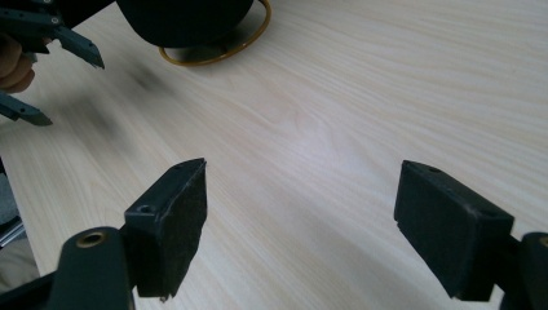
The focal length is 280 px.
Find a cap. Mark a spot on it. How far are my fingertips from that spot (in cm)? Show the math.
Where the fingertips would meet: pixel (295, 171), depth: about 11.2 cm
Cap: pixel (184, 20), depth: about 28.3 cm
Ahead = object depth - fingertip depth = 28.3 - 11.2 = 17.1 cm
Right of the fingertips: about -9.9 cm
Down from the fingertips: about -14.3 cm
Straight-line distance = sqrt(ahead^2 + right^2 + down^2) = sqrt(17.1^2 + (-9.9)^2 + (-14.3)^2) = 24.4 cm
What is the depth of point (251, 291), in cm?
18.9
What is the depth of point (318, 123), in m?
0.25
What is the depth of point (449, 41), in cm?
26.8
